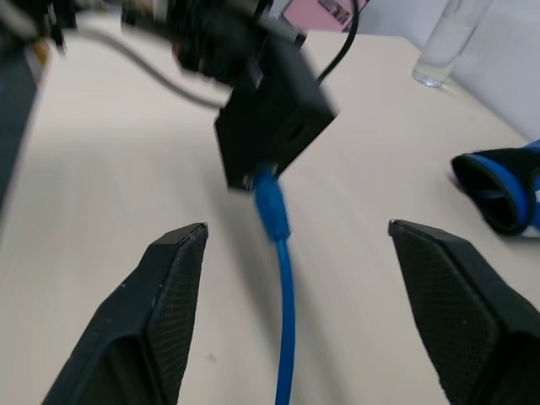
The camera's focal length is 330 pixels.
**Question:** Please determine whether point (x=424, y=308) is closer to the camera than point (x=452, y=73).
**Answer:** Yes.

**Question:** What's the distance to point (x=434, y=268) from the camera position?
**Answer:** Approximately 7.6 centimetres.

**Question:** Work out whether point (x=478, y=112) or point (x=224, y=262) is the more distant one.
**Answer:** Point (x=478, y=112).

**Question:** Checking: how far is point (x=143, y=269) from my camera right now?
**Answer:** Approximately 7.0 centimetres.

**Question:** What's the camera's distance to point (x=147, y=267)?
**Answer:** Approximately 7.1 centimetres.

